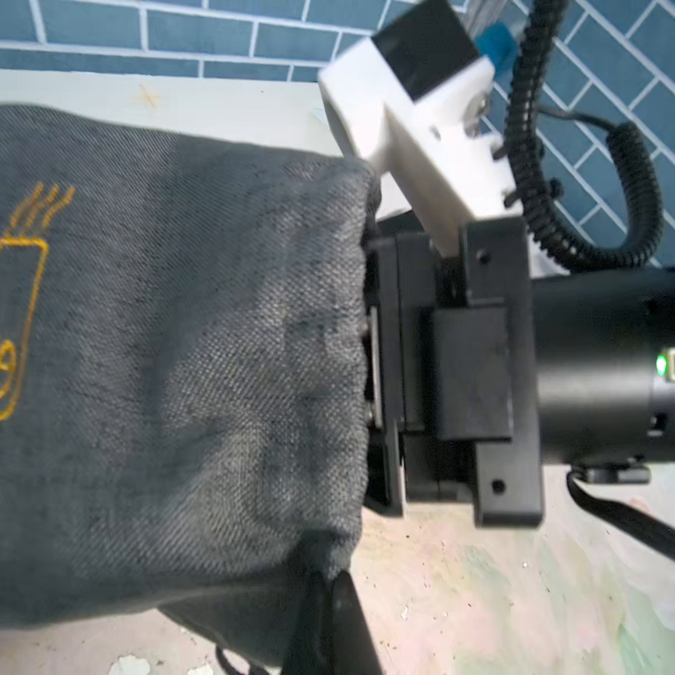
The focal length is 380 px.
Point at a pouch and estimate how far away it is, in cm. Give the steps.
Pixel: (93, 349)
Edges: (72, 619), (95, 120)
Size in the image = sqrt((95 - 72)^2 + (619 - 120)^2) = 500 px
Actual size ≈ 13.5 cm
Depth = focal length * actual size / size in the image = 380 * 13.5 / 500 = 10.3 cm
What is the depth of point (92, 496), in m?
0.093
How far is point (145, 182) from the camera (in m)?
0.112
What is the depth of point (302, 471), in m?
0.088
